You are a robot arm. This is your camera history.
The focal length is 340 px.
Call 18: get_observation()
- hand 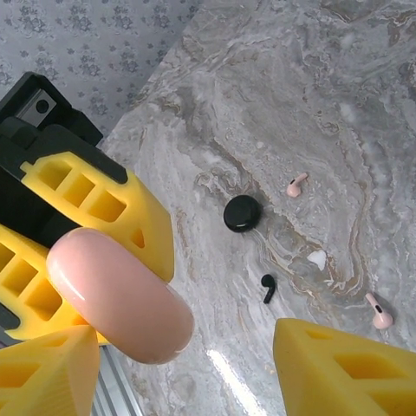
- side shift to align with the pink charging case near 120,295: 1.8 cm left.
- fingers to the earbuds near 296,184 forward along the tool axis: 30.4 cm.
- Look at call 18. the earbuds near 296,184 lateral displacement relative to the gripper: 13.5 cm right.
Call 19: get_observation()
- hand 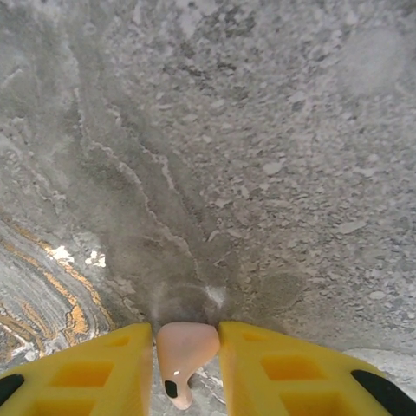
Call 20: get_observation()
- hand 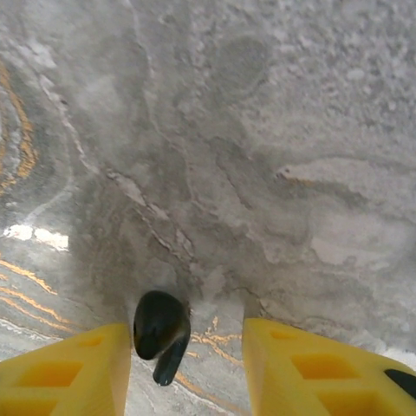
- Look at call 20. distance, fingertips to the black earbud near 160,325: 1.5 cm.
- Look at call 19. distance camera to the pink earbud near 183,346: 8.4 cm.
